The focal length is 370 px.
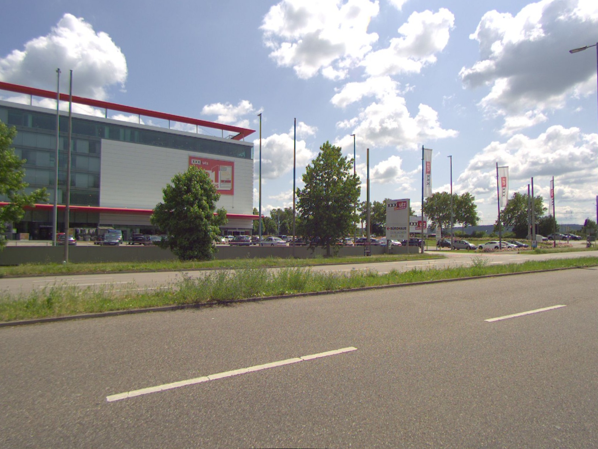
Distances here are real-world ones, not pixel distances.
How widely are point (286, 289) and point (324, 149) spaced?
25.5 m

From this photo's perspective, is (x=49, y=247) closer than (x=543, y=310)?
No

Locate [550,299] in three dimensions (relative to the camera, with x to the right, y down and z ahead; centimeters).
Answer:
(566, 162, 844)

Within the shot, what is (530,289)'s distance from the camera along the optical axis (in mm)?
9899

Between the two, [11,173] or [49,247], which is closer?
[11,173]

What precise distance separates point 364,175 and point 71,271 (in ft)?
83.1

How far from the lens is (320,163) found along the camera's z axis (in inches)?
1366

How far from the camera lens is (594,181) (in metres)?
21.5

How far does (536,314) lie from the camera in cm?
685

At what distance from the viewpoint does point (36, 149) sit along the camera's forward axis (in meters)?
69.3

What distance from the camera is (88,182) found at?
244 feet

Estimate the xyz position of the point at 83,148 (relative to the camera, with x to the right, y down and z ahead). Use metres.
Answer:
(-43.84, -14.83, 73.73)

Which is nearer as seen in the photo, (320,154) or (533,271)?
(533,271)

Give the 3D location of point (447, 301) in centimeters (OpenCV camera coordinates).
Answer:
(318, 158, 794)

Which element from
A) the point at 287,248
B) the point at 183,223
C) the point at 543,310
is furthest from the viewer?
the point at 287,248

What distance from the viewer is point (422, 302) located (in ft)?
25.4

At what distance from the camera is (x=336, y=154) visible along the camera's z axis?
33.4 meters

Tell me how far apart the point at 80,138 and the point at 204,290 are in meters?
80.5

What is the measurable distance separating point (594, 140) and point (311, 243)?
21.1m

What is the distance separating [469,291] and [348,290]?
116 inches

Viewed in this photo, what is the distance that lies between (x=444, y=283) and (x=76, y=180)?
79.9 metres

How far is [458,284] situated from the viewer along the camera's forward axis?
1039 centimetres

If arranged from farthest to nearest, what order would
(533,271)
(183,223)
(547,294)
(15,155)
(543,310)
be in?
(183,223) → (15,155) → (533,271) → (547,294) → (543,310)
